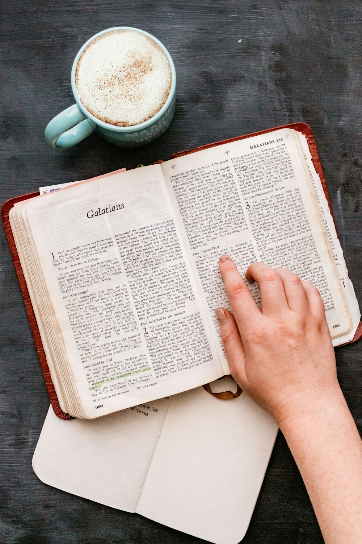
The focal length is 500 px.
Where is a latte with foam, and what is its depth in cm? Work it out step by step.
Position in the image: (123, 78)
Edge pixels: (114, 31), (131, 126)
Span in the image = √((131 - 114)² + (126 - 31)²) = 97 px
Physical span ≈ 7.9 cm
Distance = focal length × physical span / span in the image = 500 × 7.9 / 97 = 40.7 cm
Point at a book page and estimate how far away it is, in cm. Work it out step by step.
Position in the image: (121, 291)
Edge pixels: (89, 182), (154, 398)
Span in the image = √((154 - 89)² + (398 - 182)²) = 226 px
Physical span ≈ 21.3 cm
Distance = focal length × physical span / span in the image = 500 × 21.3 / 226 = 47.1 cm
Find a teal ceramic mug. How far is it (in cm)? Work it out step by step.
Position in the image: (114, 134)
Edge pixels: (45, 136), (174, 92)
Span in the image = √((174 - 45)² + (136 - 92)²) = 136 px
Physical span ≈ 11.7 cm
Distance = focal length × physical span / span in the image = 500 × 11.7 / 136 = 43.0 cm
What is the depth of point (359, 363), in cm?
49.9
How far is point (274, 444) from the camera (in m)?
0.490
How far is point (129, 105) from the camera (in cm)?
41.5
